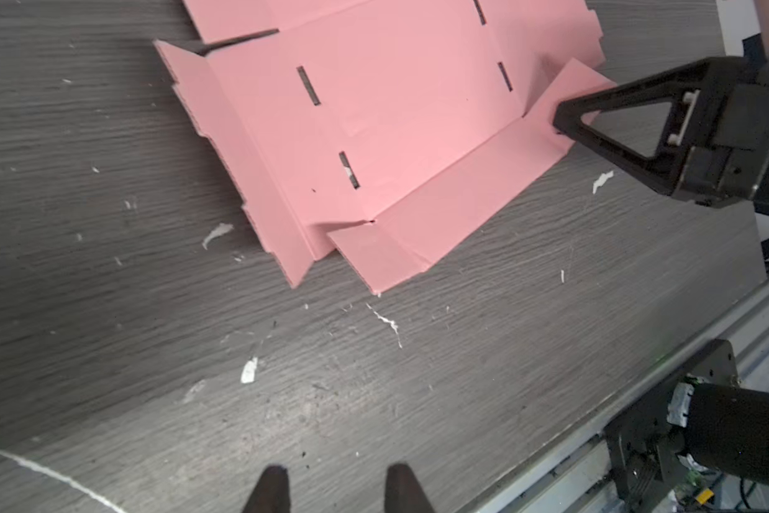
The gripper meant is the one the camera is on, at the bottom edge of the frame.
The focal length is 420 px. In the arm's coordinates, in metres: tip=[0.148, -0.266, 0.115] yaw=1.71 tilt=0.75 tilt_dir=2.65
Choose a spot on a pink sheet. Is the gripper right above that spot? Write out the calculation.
Pink sheet: pixel (428, 46)
Where the gripper would land: (218, 404)
Gap right in the picture: about 0.118 m
Gap up in the picture: about 0.184 m
Picture right, in the arm's axes = (cos(yaw), sin(yaw)) = (cos(1.71), sin(1.71)) = (-0.139, 0.990)
Picture up, in the arm's axes = (-sin(yaw), cos(yaw)) = (-0.990, -0.139)
Move = gap right * picture right + gap up * picture up = 0.118 * (-0.139, 0.990) + 0.184 * (-0.990, -0.139) = (-0.199, 0.091) m
Goal = tip + move = (0.148, -0.266) + (-0.199, 0.091) = (-0.051, -0.175) m
Length of the move = sqrt((-0.199)^2 + 0.091^2) = 0.219 m
Lined up (within 0.02 m)? 0.219 >= 0.02, so no
